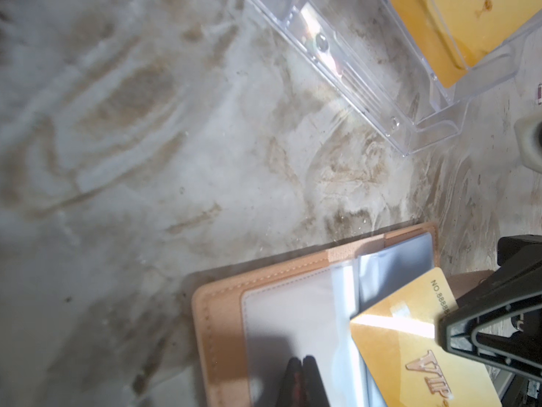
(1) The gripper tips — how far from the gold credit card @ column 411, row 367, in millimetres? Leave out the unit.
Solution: 67
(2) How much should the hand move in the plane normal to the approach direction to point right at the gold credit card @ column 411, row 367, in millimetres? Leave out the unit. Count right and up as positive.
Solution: 57, -26
